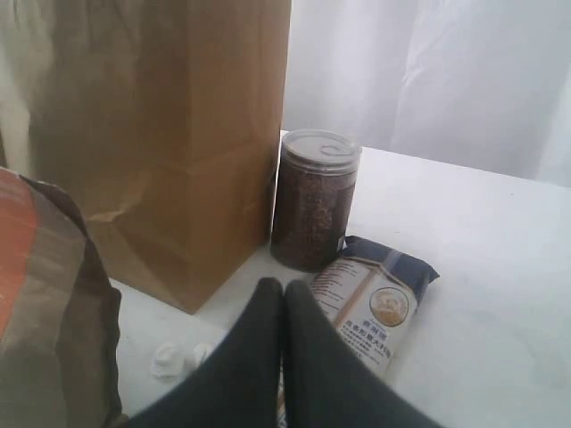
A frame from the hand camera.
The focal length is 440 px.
How far do I need to slide sideways to line up with the dark tin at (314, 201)?
(A) right by 3.1 centimeters
(B) left by 3.1 centimeters
Answer: A
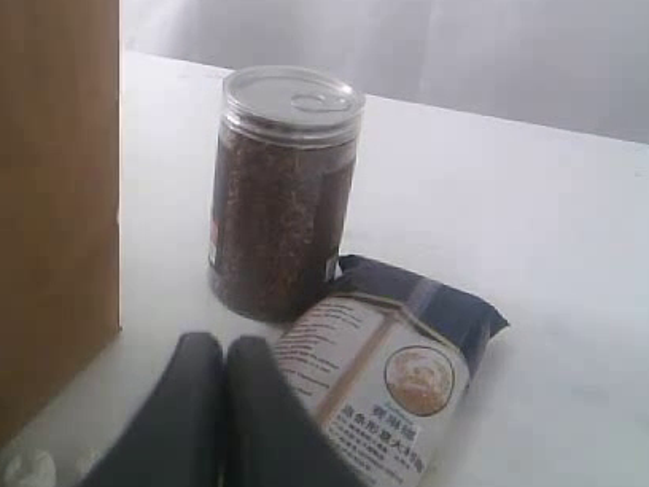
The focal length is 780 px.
How far do I need to slide sideways to line up with the tin at (283, 193)?
(A) left by 3.3 centimeters
(B) right by 3.3 centimeters
Answer: B
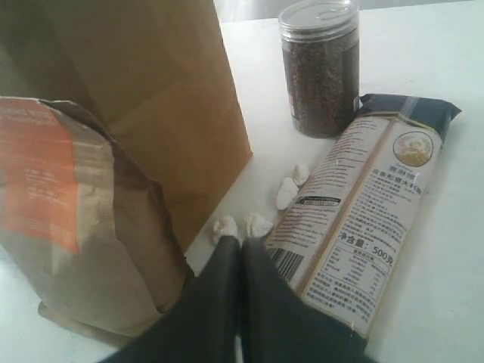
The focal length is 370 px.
How far do I need to slide sideways to line up with the dark tin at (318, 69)?
(A) left by 7.6 centimeters
(B) right by 7.6 centimeters
Answer: B
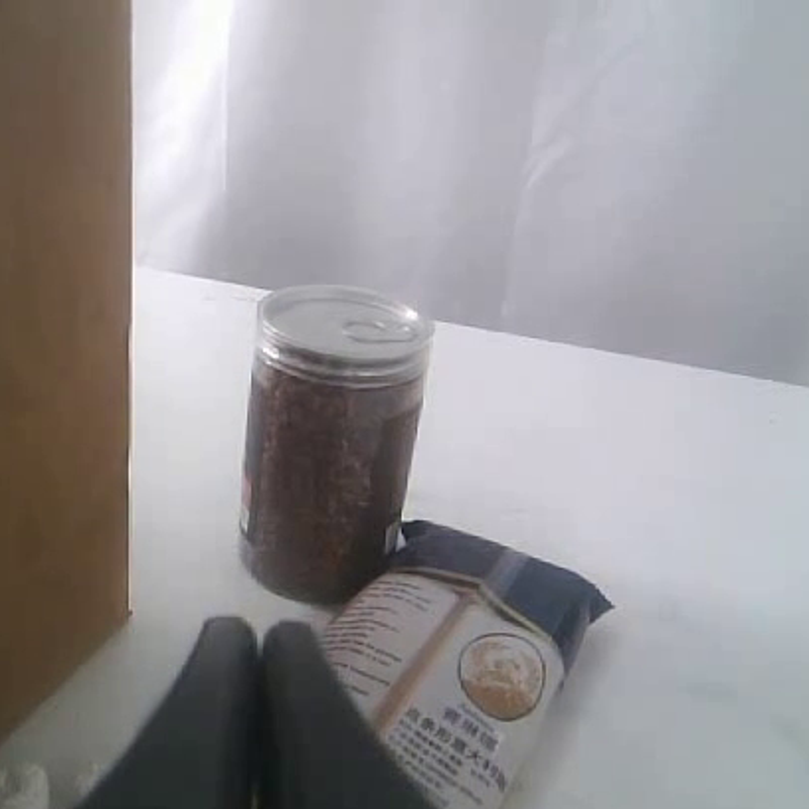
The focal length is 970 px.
How far do I need to slide sideways to line up with the packet at (461, 675)?
(A) right by 7.5 centimeters
(B) left by 7.5 centimeters
Answer: A
